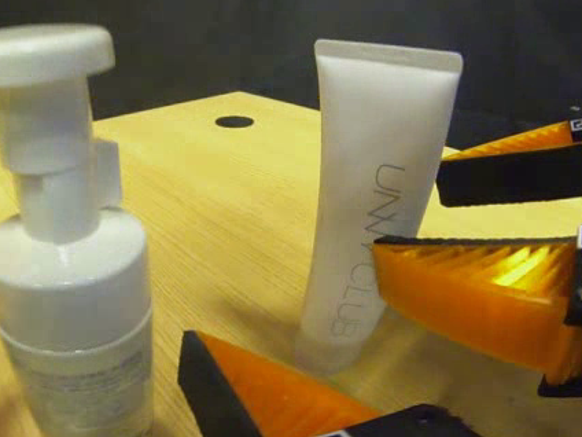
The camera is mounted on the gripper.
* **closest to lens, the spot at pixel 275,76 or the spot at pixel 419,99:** spot at pixel 419,99
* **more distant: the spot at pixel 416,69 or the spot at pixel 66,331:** spot at pixel 416,69
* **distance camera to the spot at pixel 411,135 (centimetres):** 15.8
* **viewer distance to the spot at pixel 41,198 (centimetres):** 8.5
